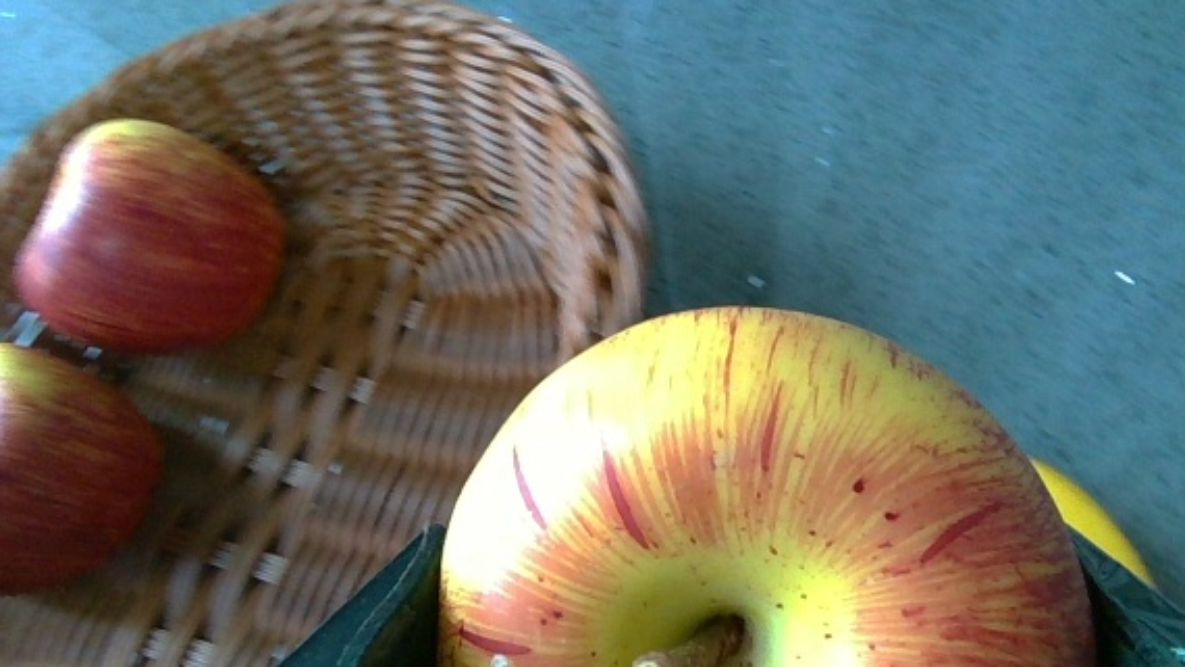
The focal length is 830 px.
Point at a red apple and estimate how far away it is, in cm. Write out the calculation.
Position in the image: (755, 495)
Edge pixels: (441, 585), (1084, 585)
Size in the image = 1084 − 441 = 643 px
Physical size ≈ 6.1 cm
Depth = focal length × physical size / size in the image = 830 × 6.1 / 643 = 7.9 cm
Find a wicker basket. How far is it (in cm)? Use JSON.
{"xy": [441, 158], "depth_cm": 31.3}
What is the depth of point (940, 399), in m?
0.08
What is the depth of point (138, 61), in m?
0.29
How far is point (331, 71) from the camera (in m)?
0.30
